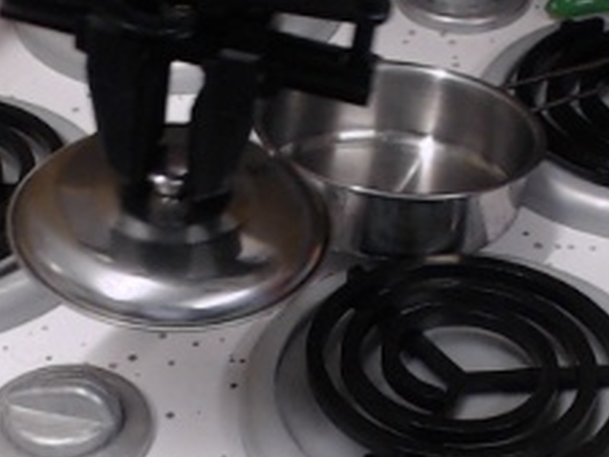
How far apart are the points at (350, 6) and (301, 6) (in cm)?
1.3
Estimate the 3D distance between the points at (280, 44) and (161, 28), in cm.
3.2
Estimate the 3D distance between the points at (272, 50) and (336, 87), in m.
0.020
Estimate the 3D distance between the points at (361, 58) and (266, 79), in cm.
2.6
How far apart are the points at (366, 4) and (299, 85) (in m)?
0.029
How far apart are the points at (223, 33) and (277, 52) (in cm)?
1.5
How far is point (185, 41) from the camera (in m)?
0.432
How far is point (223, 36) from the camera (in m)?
0.430
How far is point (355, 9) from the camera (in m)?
0.414
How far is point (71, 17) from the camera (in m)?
0.436
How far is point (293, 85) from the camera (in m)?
0.433
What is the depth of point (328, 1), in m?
0.415
